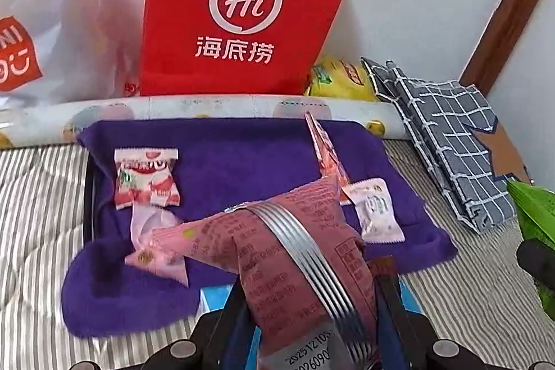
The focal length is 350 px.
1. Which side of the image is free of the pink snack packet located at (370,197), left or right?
Left.
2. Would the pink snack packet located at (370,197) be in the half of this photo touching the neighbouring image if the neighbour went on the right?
Yes.
